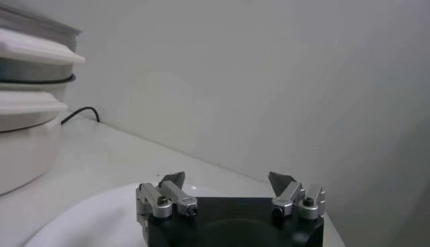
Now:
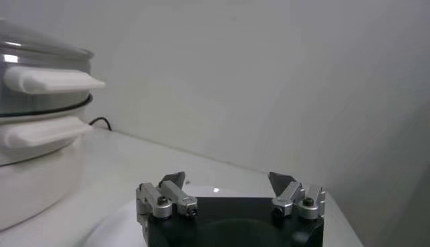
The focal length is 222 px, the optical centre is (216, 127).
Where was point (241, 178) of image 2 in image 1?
[230, 180]
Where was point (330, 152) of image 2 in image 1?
[325, 160]
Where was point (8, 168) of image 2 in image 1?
out of view
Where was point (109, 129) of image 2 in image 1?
[98, 120]
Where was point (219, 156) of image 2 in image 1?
[209, 156]
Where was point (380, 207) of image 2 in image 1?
[374, 222]
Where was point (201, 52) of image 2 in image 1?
[199, 47]
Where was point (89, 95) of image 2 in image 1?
[72, 75]
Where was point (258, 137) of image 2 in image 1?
[251, 140]
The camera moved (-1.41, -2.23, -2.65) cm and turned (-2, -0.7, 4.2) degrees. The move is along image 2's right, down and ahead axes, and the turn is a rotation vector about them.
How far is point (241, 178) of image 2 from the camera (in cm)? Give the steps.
Match in image 1: (230, 180)
Lens distortion: small
With the camera's turn undone = (230, 180) rotated by (2, 0.7, -4.2) degrees = (236, 171)
Shift in y = 171 − 178 = -7 px, too small to triangulate
Depth ≈ 55.4 cm
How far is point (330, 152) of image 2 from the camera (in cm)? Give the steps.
Match in image 1: (325, 160)
Lens distortion: small
With the camera's turn undone = (325, 160) rotated by (2, 0.7, -4.2) degrees = (330, 144)
Shift in y = 144 − 152 = -8 px, too small to triangulate
Depth ≈ 58.2 cm
